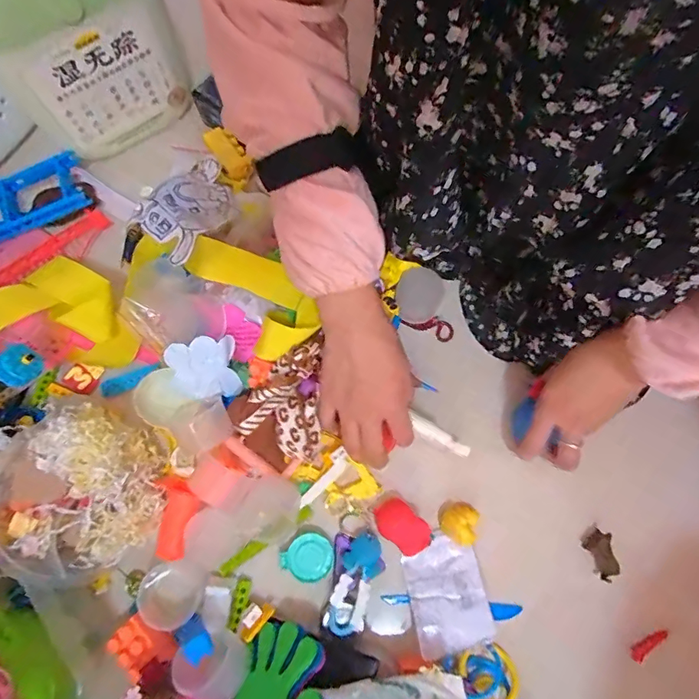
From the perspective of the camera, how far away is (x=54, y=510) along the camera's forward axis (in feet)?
1.164

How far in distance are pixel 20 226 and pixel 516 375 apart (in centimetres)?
54.2

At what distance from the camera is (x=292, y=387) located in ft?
1.281

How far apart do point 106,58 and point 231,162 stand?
5.56 inches

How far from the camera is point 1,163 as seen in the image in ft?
1.688

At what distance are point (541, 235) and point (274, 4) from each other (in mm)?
229

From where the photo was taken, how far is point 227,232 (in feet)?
1.430

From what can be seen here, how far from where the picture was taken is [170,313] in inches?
17.19

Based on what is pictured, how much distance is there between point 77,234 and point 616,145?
505 mm

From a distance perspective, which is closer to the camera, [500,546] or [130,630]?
[130,630]

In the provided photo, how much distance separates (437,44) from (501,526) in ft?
1.676

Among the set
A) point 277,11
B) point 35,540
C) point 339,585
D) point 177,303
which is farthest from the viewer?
point 177,303

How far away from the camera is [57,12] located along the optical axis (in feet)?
1.224

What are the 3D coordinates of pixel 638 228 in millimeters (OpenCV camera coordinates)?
(163, -68, 252)

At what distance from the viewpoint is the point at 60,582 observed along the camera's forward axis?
1.178 feet

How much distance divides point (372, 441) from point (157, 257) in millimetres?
290

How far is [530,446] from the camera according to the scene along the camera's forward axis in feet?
1.321

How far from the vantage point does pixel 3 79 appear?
473 millimetres

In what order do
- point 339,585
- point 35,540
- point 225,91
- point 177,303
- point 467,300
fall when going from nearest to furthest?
point 225,91
point 35,540
point 339,585
point 177,303
point 467,300

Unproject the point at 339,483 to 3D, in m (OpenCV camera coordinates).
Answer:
(-0.010, 0.128, 0.427)

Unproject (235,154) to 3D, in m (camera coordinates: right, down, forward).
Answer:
(-0.127, -0.218, 0.501)

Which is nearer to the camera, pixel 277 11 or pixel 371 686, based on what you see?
pixel 277 11

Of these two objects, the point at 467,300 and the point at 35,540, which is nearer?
the point at 35,540
